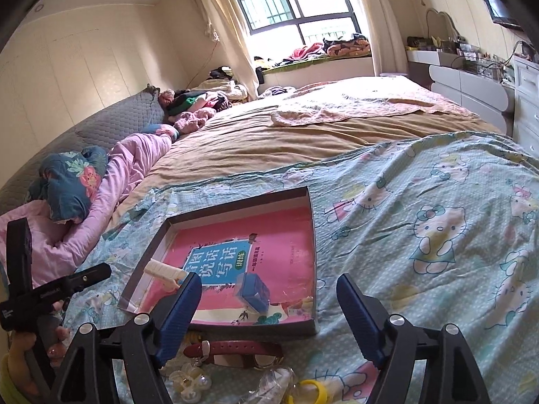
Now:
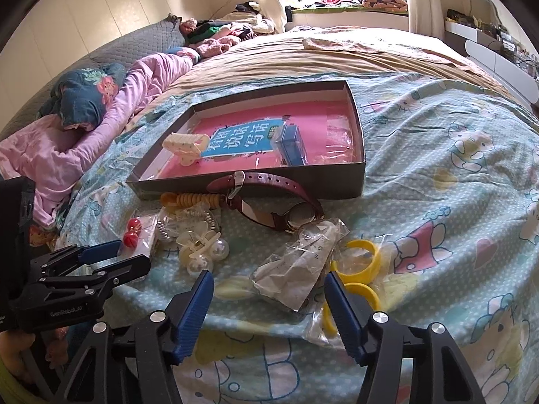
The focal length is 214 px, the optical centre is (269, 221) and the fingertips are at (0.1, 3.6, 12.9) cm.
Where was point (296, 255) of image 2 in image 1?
[257, 400]
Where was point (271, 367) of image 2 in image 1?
out of view
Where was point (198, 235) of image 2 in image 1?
[185, 374]
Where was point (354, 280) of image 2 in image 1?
out of view
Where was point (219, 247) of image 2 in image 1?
[203, 382]
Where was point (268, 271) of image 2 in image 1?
out of view
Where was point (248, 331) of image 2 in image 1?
out of view
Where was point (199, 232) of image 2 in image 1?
[185, 371]
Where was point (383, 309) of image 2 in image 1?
out of view
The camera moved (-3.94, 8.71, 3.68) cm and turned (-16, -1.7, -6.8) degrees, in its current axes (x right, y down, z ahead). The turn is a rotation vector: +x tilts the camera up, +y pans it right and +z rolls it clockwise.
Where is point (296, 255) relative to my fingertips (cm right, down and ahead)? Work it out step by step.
Match in image 1: (257, 400)
Lens distortion: too large to triangulate
Depth ~ 13.8 cm
Right of the camera = (x - centre x) * depth / focal length = (296 - 269) * 13.8 / 214 = 1.7 cm
Down from the camera = (y - centre y) * depth / focal length = (255 - 221) * 13.8 / 214 = 2.2 cm
Offset = (right, down, depth) - fingertips = (1.7, 2.2, 13.8) - (0.1, 3.6, 12.9) = (1.6, -1.4, 0.9) cm
If I closed now, would that point be between the fingertips? maybe
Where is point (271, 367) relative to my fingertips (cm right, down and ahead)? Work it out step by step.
Match in image 1: out of view, so can't triangulate
Depth ~ 11.6 cm
Right of the camera ~ 0.2 cm
Down from the camera ~ 9.5 cm
Offset = (right, down, depth) - fingertips = (0.2, 9.5, 11.6) - (0.1, 3.6, 12.9) = (0.1, 5.9, -1.3) cm
If I closed now, would that point be between the fingertips? no
